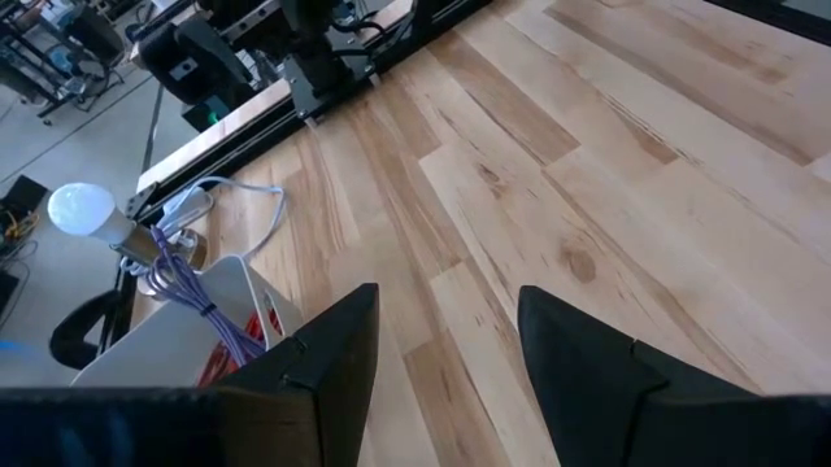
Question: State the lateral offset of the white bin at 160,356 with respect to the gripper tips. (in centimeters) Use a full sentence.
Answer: The left/right gap between the gripper fingers and the white bin at 160,356 measures 24.7 centimeters to the left.

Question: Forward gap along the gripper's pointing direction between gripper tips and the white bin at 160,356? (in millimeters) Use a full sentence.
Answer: Looking down the gripper's axis, the fingertips are behind the white bin at 160,356 by 224 millimeters.

